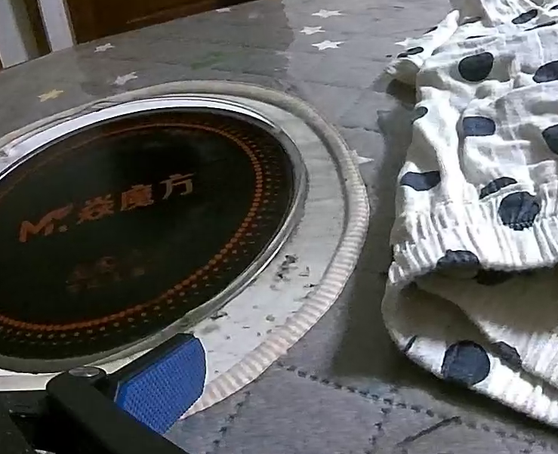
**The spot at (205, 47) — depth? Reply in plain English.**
Roughly 50.2 cm.

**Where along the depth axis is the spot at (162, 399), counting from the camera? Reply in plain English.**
I'd estimate 12.1 cm.

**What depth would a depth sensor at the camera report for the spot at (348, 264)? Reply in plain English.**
Roughly 25.1 cm.

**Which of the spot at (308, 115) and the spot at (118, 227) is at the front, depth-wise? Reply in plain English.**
The closer one is the spot at (118, 227).

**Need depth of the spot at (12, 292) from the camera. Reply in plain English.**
Around 27.6 cm.

